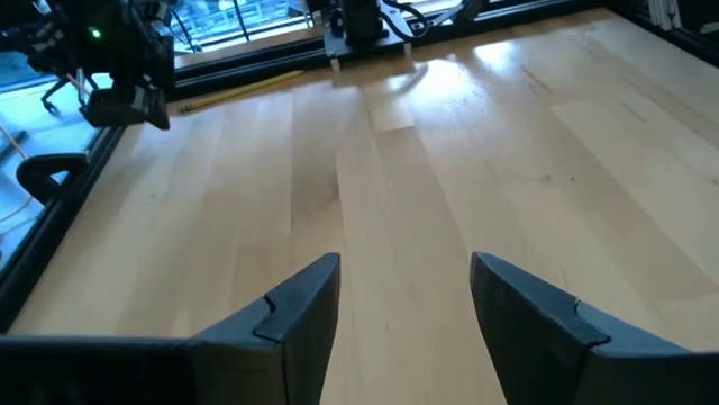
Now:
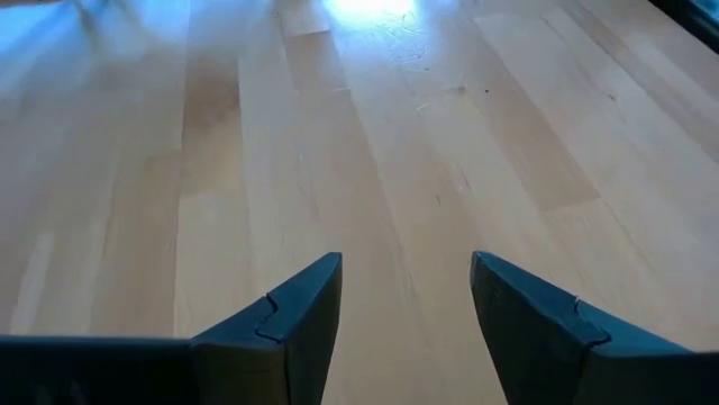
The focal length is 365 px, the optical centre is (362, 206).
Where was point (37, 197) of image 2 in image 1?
[175, 277]
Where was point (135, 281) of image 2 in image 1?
hidden
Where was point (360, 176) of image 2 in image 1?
[454, 262]
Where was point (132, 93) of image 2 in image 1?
[248, 187]
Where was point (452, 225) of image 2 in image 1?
hidden
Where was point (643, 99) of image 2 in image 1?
out of view
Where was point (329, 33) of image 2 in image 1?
[414, 128]
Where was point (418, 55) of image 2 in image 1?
[499, 145]
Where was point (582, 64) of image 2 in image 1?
[672, 147]
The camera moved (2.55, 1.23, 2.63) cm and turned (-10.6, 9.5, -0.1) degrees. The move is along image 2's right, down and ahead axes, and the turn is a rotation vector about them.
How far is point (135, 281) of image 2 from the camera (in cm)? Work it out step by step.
In image 1: hidden, so can't triangulate
Depth by eye ≈ 22.6 cm
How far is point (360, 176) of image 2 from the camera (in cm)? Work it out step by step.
In image 1: (454, 262)
Lens distortion: small
Without the rotation = (454, 262) rotated by (10.6, -9.5, 0.1) degrees = (391, 193)
Parallax in x = 391 − 360 = 31 px
Pixels from centre = 391 − 362 = 29 px
Depth = (focal length × move right − pixels from centre × move ahead) ÷ parallax = (365 × 2.55 − 29 × 2.63) ÷ 31 = (930.75 − 76.27) ÷ 31 = 854.48 ÷ 31 = 27.6 cm
